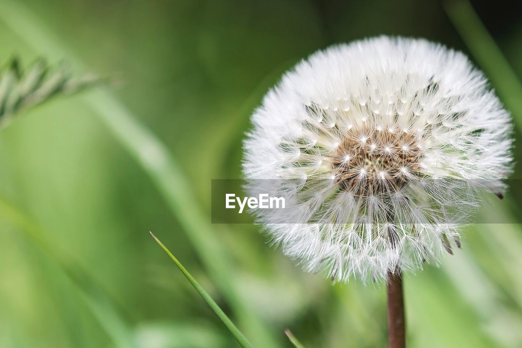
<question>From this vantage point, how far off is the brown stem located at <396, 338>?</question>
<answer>about 12.1 cm</answer>
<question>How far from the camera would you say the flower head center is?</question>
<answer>about 13.2 cm</answer>
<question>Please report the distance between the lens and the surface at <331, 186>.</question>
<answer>about 13.3 cm</answer>
